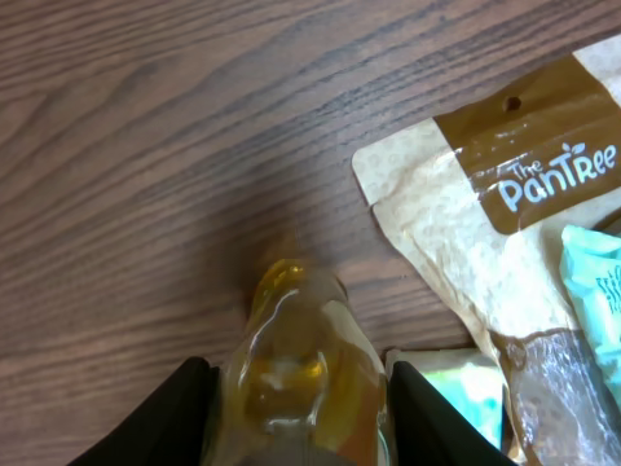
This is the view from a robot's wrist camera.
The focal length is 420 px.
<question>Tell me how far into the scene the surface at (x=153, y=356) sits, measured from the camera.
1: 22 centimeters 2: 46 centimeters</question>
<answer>1: 22 centimeters</answer>
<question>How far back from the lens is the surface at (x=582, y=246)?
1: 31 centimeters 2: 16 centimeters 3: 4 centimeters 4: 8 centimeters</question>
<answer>2: 16 centimeters</answer>
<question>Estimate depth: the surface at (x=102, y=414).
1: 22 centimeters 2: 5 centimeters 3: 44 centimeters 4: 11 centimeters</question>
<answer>1: 22 centimeters</answer>
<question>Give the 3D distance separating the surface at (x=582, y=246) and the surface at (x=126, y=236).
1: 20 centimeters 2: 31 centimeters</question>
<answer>1: 20 centimeters</answer>
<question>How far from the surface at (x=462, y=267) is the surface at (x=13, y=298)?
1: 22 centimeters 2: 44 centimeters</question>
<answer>1: 22 centimeters</answer>
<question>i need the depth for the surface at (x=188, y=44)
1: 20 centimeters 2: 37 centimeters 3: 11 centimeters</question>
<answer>1: 20 centimeters</answer>
